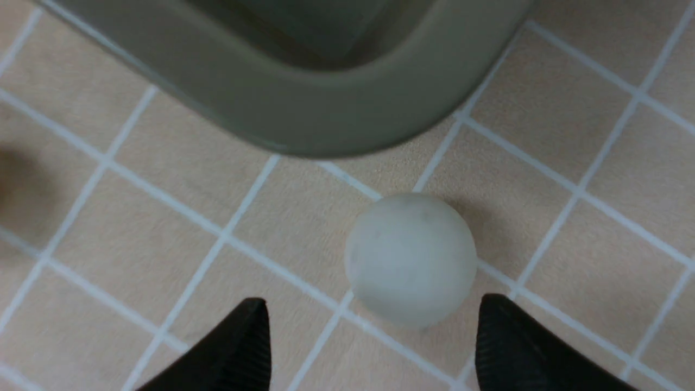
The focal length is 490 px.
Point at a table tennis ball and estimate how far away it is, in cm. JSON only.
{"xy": [411, 259], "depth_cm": 13.9}
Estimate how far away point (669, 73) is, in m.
0.174
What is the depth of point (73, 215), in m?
0.169
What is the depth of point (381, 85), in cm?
8.0
